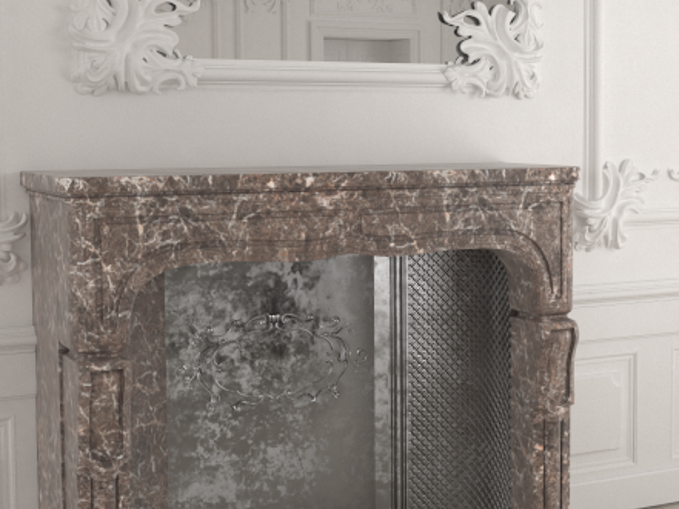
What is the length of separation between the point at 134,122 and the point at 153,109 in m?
0.06

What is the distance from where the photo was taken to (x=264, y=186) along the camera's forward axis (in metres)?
3.58

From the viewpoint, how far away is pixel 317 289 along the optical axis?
14.2ft

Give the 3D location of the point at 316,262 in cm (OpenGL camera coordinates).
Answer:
(-7, -2, -431)

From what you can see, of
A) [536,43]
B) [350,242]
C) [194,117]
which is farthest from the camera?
[536,43]

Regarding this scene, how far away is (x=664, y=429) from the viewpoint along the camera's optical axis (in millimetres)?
4783

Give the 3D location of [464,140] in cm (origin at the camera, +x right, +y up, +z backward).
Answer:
(40, 37, -436)

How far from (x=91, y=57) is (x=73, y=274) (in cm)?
70

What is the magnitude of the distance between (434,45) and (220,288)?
3.33 feet

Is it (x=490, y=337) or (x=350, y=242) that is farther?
(x=490, y=337)

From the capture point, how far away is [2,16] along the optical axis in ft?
12.3

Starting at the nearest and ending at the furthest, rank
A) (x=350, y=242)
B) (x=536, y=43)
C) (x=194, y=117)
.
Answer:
(x=350, y=242) < (x=194, y=117) < (x=536, y=43)

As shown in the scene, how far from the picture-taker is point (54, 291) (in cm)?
360

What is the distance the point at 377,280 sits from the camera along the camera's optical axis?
4392mm

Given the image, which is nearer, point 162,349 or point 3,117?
point 3,117

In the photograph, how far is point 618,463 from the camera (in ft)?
15.5

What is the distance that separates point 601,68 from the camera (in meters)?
4.52

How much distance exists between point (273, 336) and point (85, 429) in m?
0.93

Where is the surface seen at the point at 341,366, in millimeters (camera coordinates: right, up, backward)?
(7, -358, -4372)

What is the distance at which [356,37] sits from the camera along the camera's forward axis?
13.7ft

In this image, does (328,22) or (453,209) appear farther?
(328,22)

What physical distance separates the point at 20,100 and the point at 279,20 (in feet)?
2.59

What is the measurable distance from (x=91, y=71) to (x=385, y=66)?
916 millimetres
